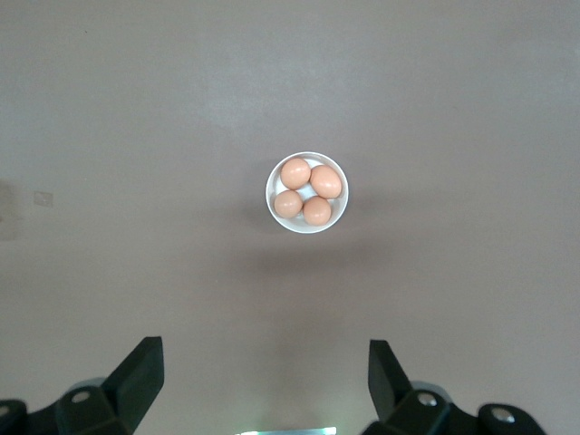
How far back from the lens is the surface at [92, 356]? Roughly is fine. 24 in.
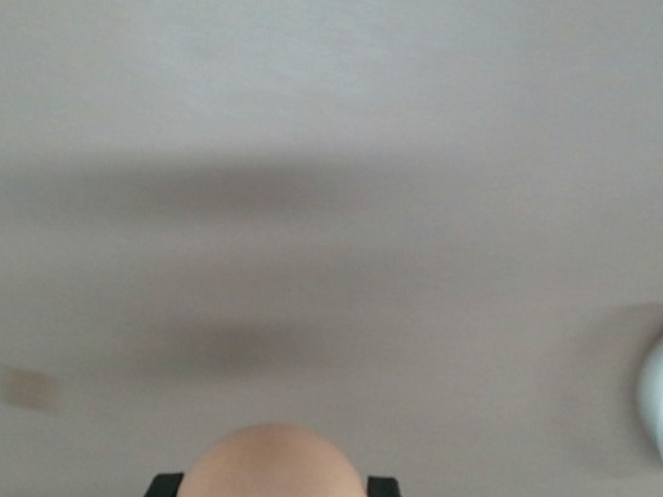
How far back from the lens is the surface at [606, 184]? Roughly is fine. 15 in.
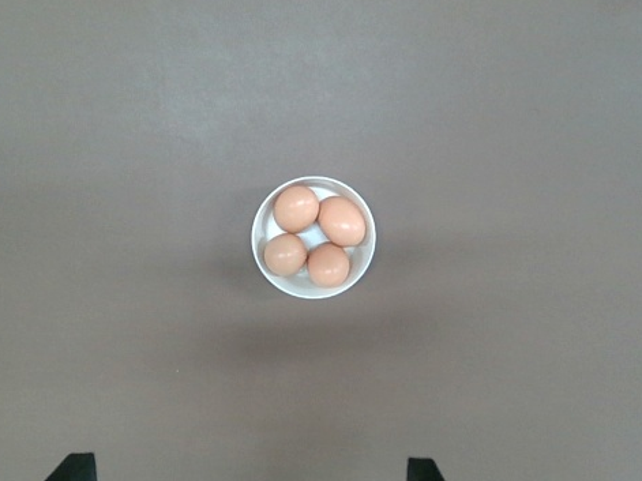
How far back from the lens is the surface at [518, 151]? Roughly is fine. 22 in.
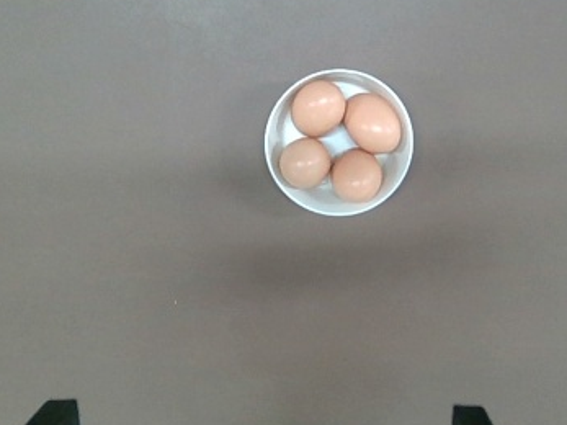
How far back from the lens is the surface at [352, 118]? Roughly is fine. 20 in.
